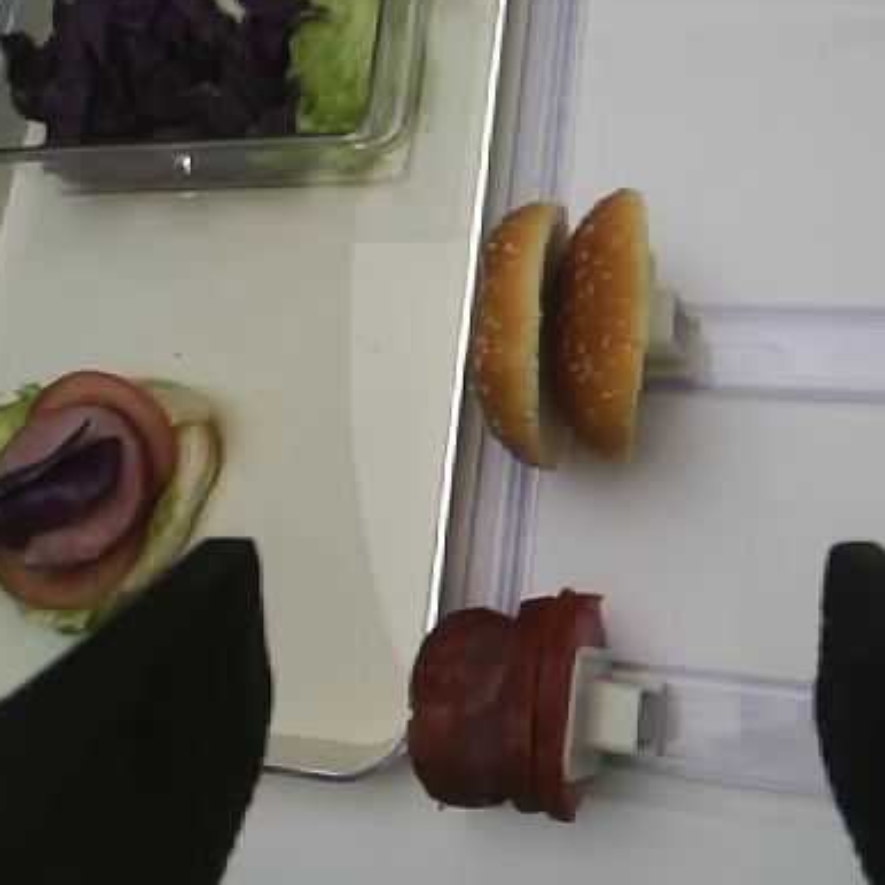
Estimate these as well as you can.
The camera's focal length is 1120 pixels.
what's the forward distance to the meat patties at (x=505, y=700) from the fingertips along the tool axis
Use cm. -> 17.8
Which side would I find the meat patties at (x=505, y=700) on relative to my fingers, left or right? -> left
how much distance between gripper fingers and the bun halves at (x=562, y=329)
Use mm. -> 247
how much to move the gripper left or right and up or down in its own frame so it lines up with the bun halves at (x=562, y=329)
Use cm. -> right by 0.7, down by 6.3
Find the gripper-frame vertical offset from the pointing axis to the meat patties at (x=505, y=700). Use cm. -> down by 16.1
